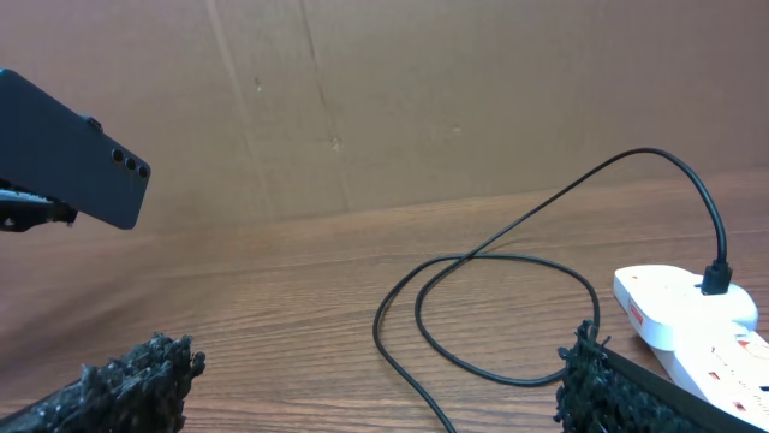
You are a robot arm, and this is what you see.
How far to the side of the end effector does the white adapter lie?
Right by 21.1cm.
Along the gripper's pointing direction, how far is the fingertip plane from the black plug?
15.1cm.
Question for the scene: gripper goes 6.2cm ahead in its facing direction — is the white adapter still beyond it?
Yes.
Give the horizontal offset in the image from the fingertips to the black plug.
Right by 22.7cm.
